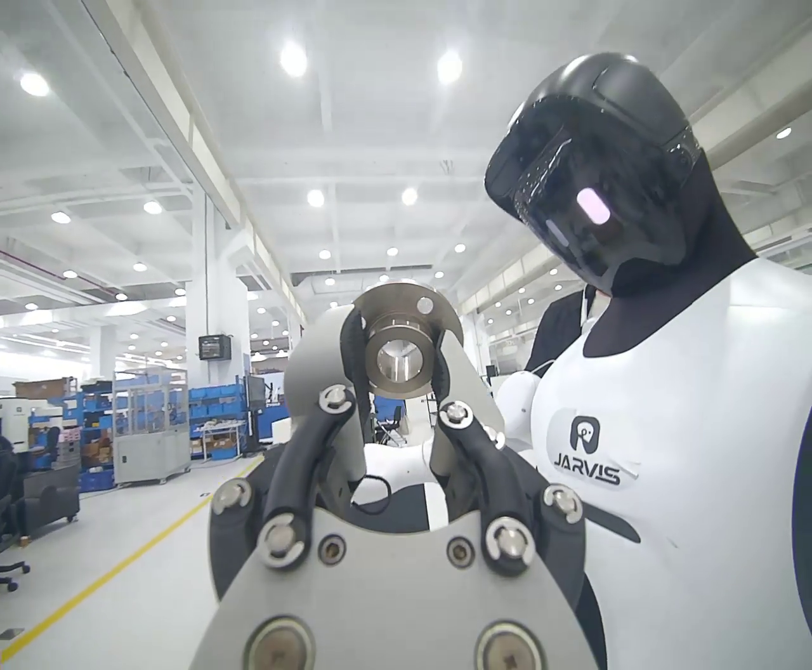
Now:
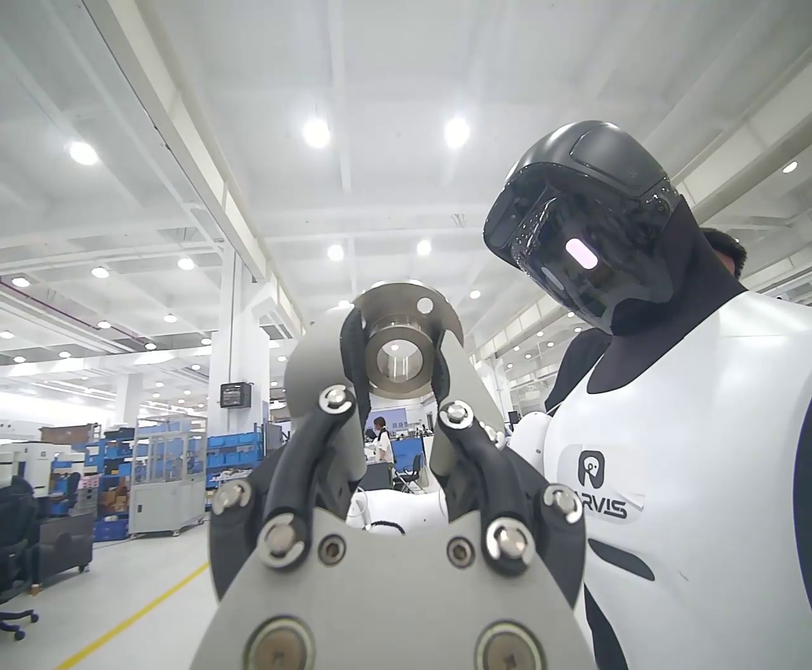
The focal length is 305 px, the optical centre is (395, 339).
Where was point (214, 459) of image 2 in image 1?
[196, 410]
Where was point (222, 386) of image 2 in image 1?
[200, 338]
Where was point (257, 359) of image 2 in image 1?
[235, 311]
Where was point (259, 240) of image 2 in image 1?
[231, 181]
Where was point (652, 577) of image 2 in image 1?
[638, 540]
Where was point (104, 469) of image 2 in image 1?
[85, 422]
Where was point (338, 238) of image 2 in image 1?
[318, 183]
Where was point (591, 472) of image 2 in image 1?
[584, 437]
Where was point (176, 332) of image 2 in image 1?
[147, 282]
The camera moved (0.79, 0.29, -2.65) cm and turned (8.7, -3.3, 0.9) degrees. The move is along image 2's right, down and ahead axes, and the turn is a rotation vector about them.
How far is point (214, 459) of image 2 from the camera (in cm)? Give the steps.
Match in image 1: (196, 410)
Lens distortion: small
Without the rotation = (196, 410) rotated by (-8.7, 3.3, -0.9) degrees = (213, 461)
Parallax in y = 461 - 459 = 2 px, too small to triangulate
Depth ≈ 523.6 cm
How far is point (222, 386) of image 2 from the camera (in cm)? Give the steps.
Match in image 1: (200, 338)
Lens distortion: small
Without the rotation = (200, 338) rotated by (-8.7, 3.3, -0.9) degrees = (222, 387)
Parallax in y = 387 - 386 = 1 px, too small to triangulate
Depth ≈ 566.2 cm
